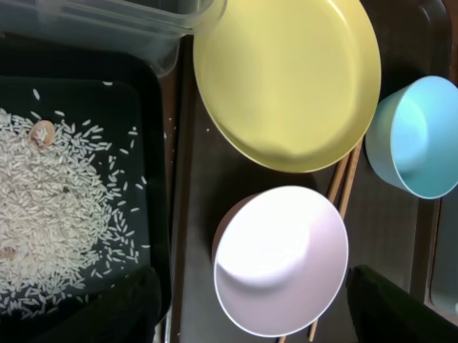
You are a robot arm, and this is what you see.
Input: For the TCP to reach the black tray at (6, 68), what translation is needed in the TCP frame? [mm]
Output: left: 154, then up: 46, then forward: 131
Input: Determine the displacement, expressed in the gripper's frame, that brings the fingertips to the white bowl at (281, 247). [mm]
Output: right: 28, then down: 116, then forward: 156
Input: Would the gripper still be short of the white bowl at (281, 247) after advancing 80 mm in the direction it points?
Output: yes
